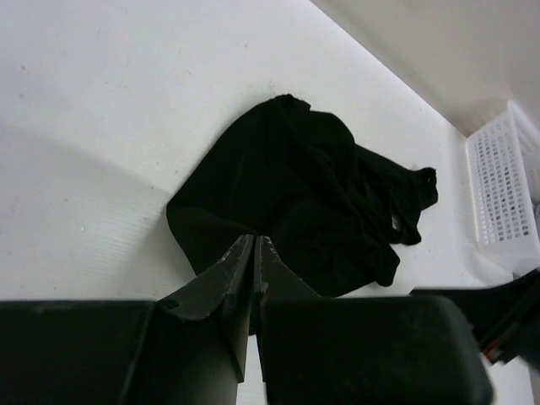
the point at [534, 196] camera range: 0.748 metres
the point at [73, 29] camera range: 0.285 metres
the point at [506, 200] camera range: 0.602 metres
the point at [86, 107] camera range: 0.274 metres
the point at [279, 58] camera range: 0.434 metres
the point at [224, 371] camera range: 0.070 metres
